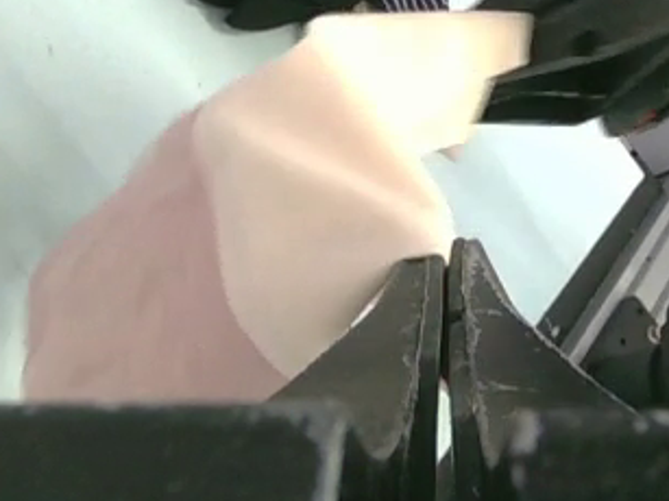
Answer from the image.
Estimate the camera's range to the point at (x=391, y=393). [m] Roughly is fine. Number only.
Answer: 0.08
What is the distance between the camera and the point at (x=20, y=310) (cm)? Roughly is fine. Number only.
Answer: 43
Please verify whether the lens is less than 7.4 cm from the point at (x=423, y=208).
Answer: Nope.
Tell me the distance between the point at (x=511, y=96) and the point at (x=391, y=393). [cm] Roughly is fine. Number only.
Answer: 19
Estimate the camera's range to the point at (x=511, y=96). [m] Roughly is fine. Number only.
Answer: 0.26
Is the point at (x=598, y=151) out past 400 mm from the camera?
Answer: Yep.
